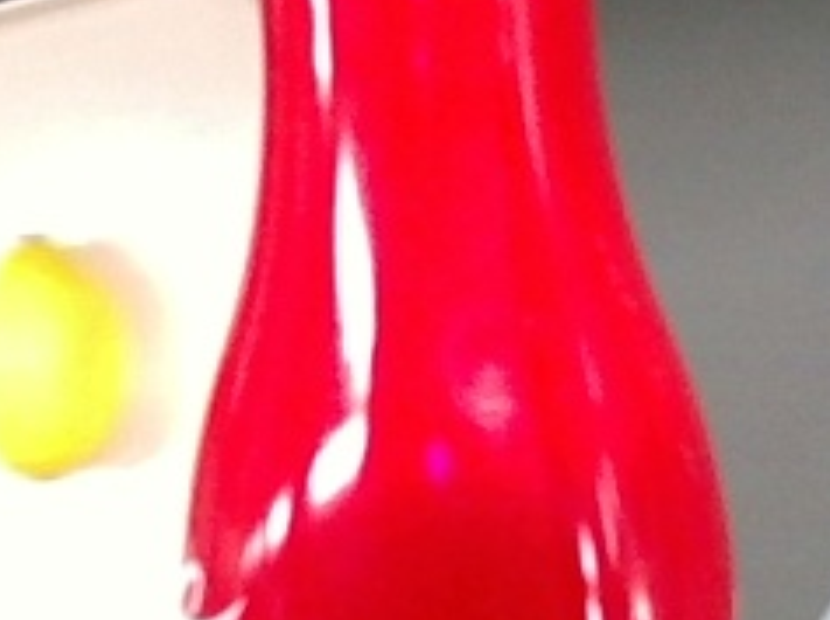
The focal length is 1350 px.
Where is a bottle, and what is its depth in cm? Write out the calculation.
Position in the image: (457, 604)
Edges: (215, 387), (688, 387)
Apparent size = 688 - 215 = 473 px
True size ≈ 3.8 cm
Depth = focal length * true size / apparent size = 1350 * 3.8 / 473 = 10.8 cm
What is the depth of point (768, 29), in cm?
47.1
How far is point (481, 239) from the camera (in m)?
0.098
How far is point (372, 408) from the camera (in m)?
0.099
